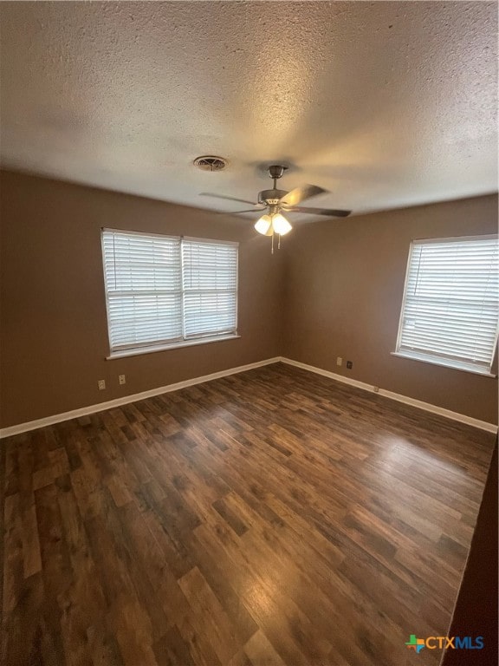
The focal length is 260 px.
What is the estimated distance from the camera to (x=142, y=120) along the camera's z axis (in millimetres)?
1437

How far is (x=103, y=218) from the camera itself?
276cm

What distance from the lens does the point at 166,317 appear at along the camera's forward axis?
3.47 metres

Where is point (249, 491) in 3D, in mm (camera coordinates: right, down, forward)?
(3, 1196, 1951)

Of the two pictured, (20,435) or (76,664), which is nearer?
(76,664)

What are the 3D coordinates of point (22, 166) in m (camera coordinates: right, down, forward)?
(-1.87, -1.37, 2.12)

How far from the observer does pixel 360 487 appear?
6.59 ft

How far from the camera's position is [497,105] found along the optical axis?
122 centimetres

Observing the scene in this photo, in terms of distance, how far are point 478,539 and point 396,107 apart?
1.79 metres

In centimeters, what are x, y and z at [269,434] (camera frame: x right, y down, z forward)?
(21, 104, 266)

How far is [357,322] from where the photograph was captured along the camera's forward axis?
12.4 ft

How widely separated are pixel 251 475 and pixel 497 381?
2.72m

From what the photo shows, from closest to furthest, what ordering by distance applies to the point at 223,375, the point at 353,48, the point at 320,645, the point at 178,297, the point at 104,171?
the point at 353,48 < the point at 320,645 < the point at 104,171 < the point at 178,297 < the point at 223,375

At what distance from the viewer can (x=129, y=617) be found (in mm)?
1210

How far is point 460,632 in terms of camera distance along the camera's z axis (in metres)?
0.69

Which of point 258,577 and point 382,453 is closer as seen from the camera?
point 258,577

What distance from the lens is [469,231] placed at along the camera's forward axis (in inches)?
108

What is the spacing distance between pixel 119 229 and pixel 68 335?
1276 mm

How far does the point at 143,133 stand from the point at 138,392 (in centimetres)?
273

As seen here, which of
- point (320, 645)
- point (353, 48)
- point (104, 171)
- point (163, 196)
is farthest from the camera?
point (163, 196)

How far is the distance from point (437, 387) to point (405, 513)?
72.7 inches

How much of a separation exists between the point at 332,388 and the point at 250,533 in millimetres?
2514

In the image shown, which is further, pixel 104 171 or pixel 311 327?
pixel 311 327
